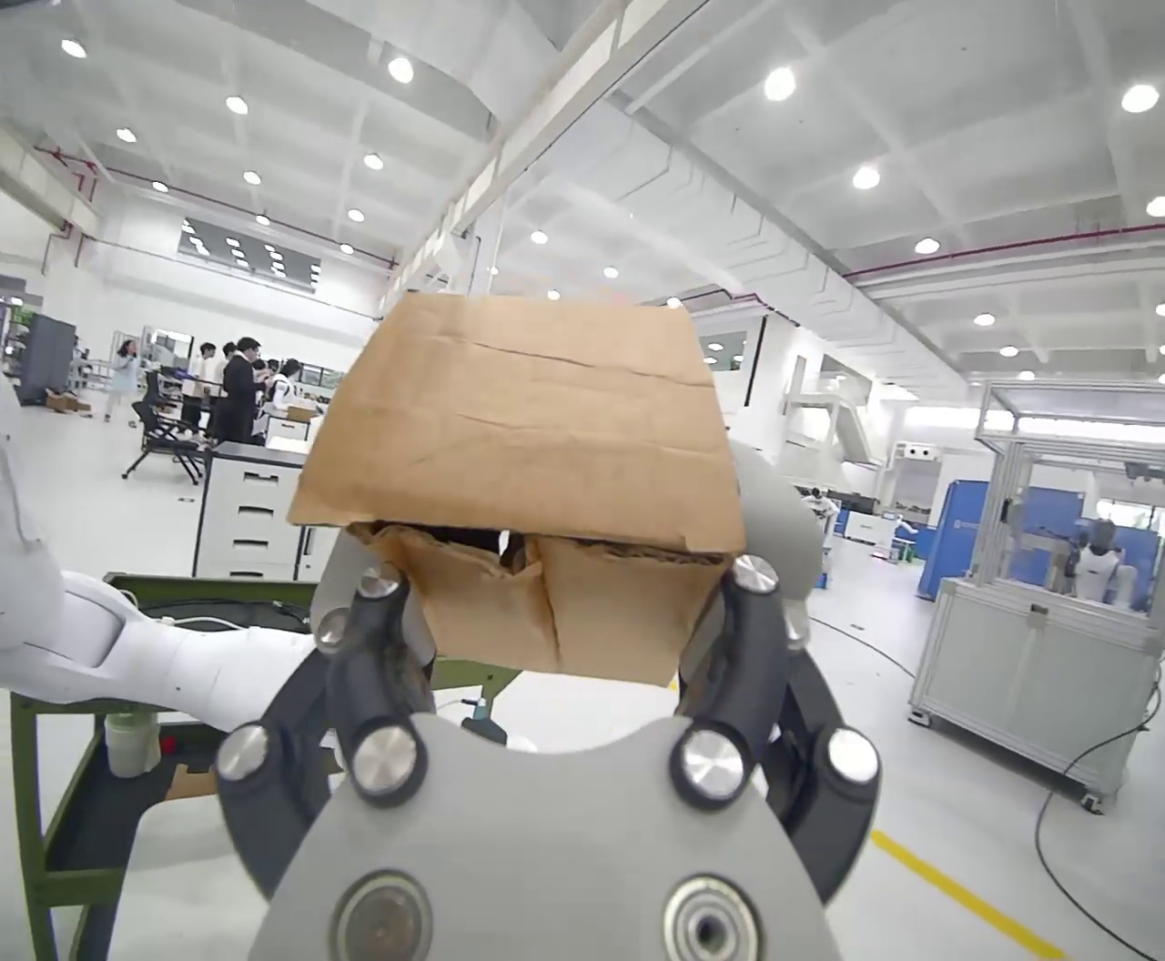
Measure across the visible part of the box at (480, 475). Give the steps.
Actual span ~ 8.1 cm
Opposite edges: (308, 456), (739, 504)
Span in pixels = sqrt((739 - 308)**2 + (504 - 456)**2) = 434 px
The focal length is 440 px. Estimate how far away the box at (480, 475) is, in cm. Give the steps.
Distance = focal length * actual span / span in pixels = 440 * 8.1 / 434 = 8.2 cm
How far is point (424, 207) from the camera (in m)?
6.652
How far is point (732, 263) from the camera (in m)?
5.862
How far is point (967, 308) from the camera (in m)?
5.800
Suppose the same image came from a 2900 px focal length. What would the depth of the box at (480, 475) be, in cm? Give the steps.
Distance = focal length * actual span / span in pixels = 2900 * 8.1 / 434 = 54.1 cm
